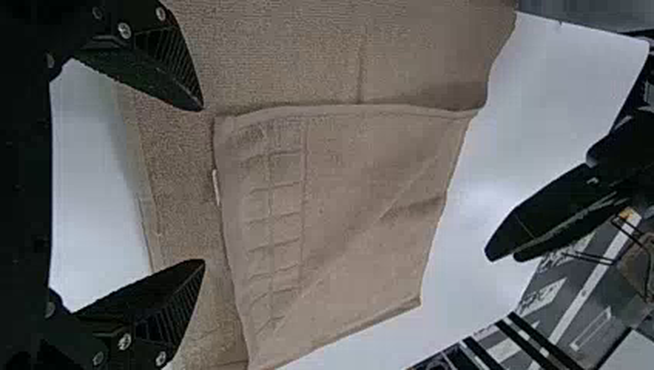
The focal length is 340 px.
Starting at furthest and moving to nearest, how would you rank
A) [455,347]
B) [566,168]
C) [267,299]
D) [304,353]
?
[455,347], [566,168], [304,353], [267,299]

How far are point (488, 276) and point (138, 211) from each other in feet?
1.946

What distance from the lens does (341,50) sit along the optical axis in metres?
0.261

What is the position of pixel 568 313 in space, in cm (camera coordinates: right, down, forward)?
(334.6, 184.5, 469.5)

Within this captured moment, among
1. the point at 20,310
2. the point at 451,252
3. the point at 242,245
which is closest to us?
the point at 20,310

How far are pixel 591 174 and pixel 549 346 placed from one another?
2014 millimetres

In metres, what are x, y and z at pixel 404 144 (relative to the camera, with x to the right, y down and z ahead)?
(0.074, -0.040, 0.341)

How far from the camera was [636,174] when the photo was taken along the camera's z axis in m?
0.256

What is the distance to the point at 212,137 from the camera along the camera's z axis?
0.796 feet

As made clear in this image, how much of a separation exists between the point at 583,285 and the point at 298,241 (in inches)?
216.00

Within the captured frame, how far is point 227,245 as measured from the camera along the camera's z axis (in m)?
0.289

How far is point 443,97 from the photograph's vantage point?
0.340 meters

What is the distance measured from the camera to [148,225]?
0.250 m

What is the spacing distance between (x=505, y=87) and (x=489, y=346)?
3.856m

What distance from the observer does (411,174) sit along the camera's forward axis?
0.363m

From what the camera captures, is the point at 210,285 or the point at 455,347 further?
the point at 455,347

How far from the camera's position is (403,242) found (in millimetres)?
426

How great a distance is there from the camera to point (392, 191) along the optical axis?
0.357m

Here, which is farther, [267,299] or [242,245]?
[267,299]

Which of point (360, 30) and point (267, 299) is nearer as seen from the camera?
point (360, 30)

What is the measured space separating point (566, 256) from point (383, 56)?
4.232 metres

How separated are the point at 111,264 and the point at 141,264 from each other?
0.79 inches

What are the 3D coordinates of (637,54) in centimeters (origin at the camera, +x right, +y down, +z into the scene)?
(46.8, -19.7, 51.0)
